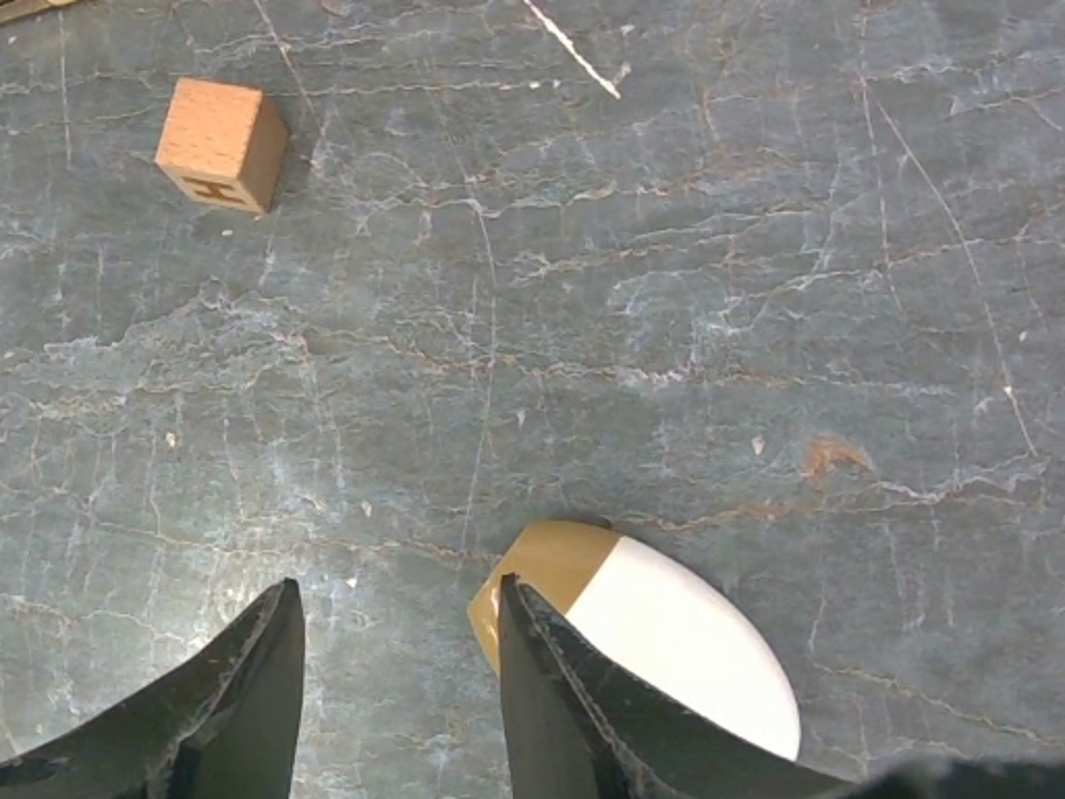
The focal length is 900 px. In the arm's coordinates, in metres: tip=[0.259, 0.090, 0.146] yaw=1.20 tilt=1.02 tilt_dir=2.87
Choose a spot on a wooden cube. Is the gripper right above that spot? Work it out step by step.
Wooden cube: pixel (221, 150)
Spot straight below the gripper: (479, 607)
Gap right in the image ≈ -0.076 m
Gap up in the image ≈ 0.143 m
Image right, in the arm's axes = (cos(yaw), sin(yaw)) = (cos(1.20), sin(1.20)) = (0.362, 0.932)
Image up, in the arm's axes = (-sin(yaw), cos(yaw)) = (-0.932, 0.362)
Move = gap right · image right + gap up · image up = -0.076 · (0.362, 0.932) + 0.143 · (-0.932, 0.362) = (-0.161, -0.019) m
Target = tip + move = (0.259, 0.090) + (-0.161, -0.019) = (0.098, 0.071) m
Length of the move = √((-0.161)² + (-0.019)²) = 0.162 m
Lined up (within 0.02 m)? 0.162 ≥ 0.02, so no
